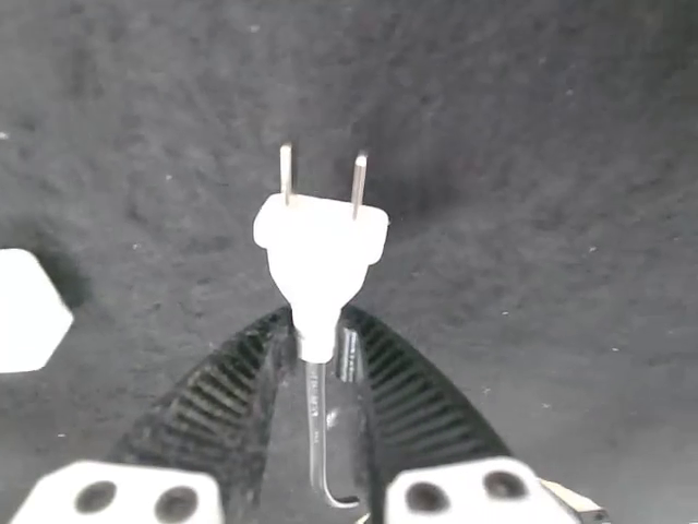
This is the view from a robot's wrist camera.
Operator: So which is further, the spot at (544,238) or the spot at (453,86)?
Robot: the spot at (544,238)
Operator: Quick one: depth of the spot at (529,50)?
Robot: 4.1 inches
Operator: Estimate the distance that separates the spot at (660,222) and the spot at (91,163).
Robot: 5.8 inches
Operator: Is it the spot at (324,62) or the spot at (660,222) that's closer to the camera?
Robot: the spot at (324,62)
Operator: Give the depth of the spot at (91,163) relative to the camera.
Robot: 4.7 inches
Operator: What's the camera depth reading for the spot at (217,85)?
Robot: 4.3 inches
